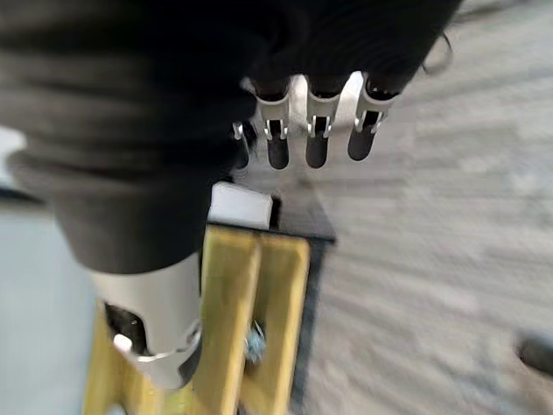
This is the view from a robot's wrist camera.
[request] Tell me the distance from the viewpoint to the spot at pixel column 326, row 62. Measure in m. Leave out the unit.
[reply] 0.070
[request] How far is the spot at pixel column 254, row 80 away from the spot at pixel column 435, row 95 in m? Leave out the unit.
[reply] 0.692
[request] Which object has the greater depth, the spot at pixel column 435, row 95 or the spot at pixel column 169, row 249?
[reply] spot at pixel column 435, row 95
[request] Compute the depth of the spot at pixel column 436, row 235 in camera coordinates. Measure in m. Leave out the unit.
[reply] 0.580
